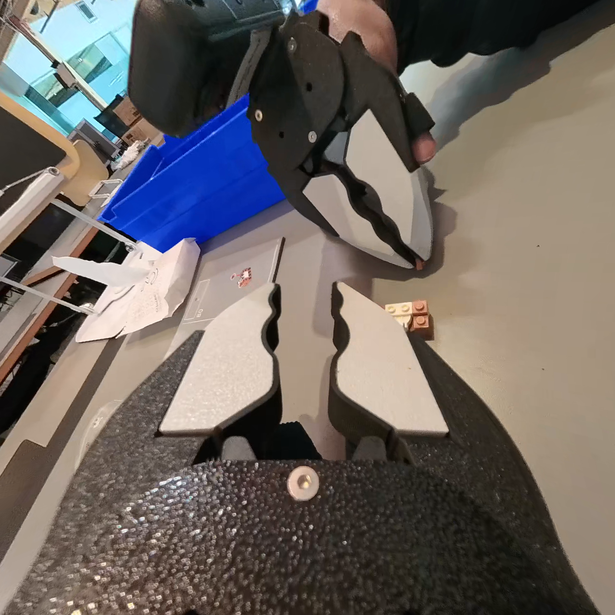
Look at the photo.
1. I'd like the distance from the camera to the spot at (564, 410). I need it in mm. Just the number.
112
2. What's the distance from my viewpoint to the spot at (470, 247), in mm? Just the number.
172
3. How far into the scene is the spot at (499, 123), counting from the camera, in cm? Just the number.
21.4
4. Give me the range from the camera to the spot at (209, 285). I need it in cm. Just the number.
31.1
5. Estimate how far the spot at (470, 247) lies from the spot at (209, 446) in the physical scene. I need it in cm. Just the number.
18.7
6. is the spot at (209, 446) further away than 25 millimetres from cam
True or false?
true
